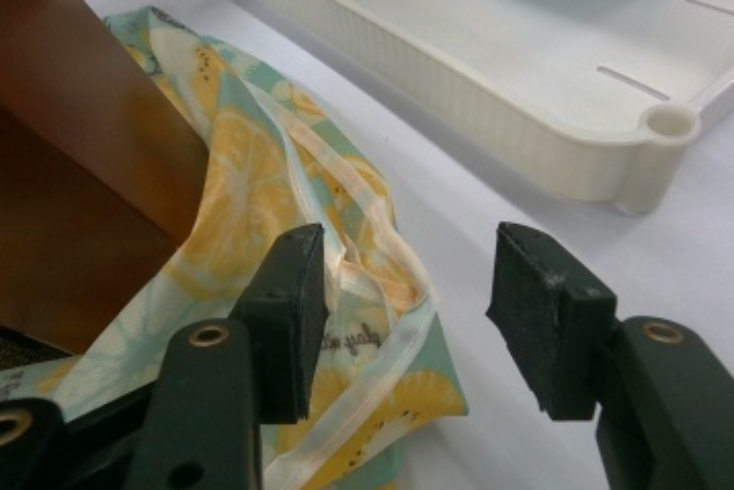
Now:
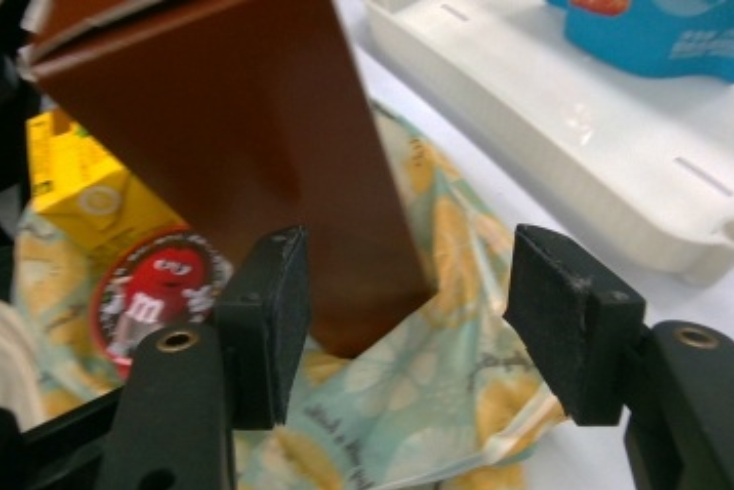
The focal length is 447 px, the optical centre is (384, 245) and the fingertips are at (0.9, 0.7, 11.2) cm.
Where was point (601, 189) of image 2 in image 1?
[508, 111]
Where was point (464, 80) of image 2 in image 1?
[336, 10]
